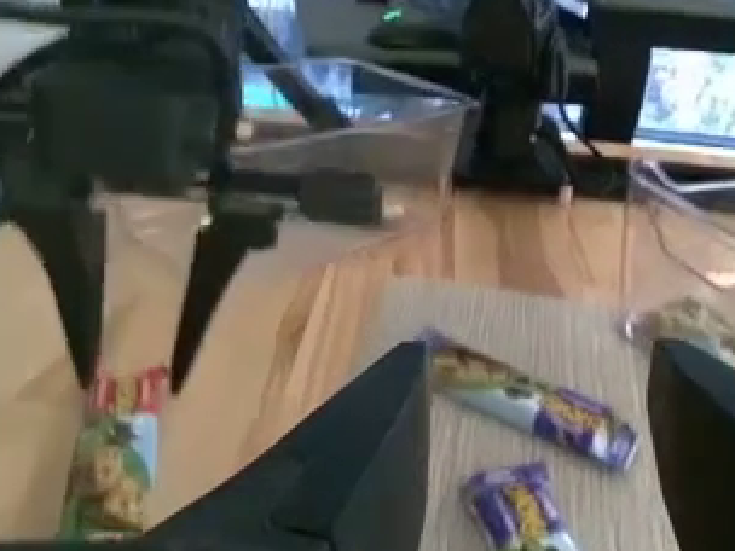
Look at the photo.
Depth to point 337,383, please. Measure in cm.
42.7cm from the camera.

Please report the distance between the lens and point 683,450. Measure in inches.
Looks like 3.4in.

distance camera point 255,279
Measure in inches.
I'd estimate 20.6in.

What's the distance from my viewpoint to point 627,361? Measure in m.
It's about 0.456m away.

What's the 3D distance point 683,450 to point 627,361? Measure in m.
Close to 0.389m.

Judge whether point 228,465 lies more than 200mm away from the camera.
Yes

